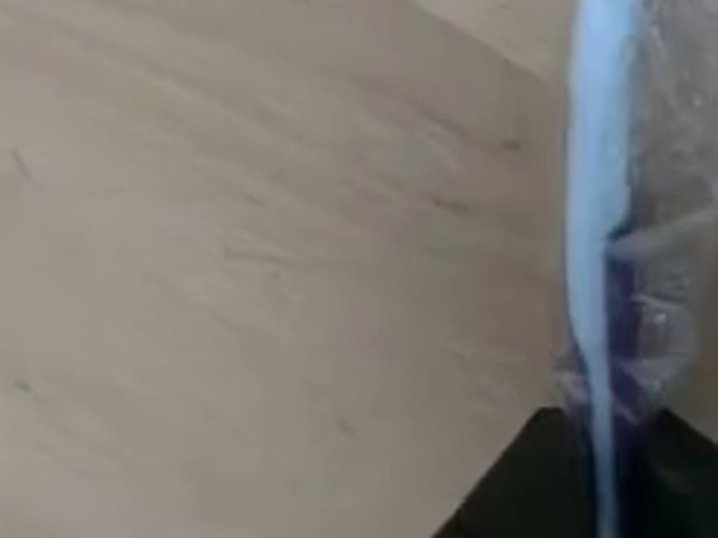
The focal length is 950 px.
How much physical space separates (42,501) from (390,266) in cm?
6.8

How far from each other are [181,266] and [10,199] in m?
0.025

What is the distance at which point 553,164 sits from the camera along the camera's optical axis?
0.097m

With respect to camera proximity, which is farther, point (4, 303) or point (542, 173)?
point (4, 303)

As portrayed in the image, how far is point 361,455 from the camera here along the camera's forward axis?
0.117 meters

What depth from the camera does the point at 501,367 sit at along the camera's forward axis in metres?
0.106

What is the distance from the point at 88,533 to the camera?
140 mm

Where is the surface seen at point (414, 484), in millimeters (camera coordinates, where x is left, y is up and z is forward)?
(-7, -26, 115)

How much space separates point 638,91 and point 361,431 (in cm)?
5.4

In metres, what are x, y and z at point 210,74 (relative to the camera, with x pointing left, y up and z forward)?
(0.016, 0.022, 0.110)

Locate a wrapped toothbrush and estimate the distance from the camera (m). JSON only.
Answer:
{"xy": [655, 103], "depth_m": 0.087}

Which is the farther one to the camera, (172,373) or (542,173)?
(172,373)

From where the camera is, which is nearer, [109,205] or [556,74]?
[556,74]

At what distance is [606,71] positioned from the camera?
8.7cm

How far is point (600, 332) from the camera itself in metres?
0.094

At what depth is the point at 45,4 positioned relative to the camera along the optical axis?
11.6 centimetres

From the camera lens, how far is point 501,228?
0.101m
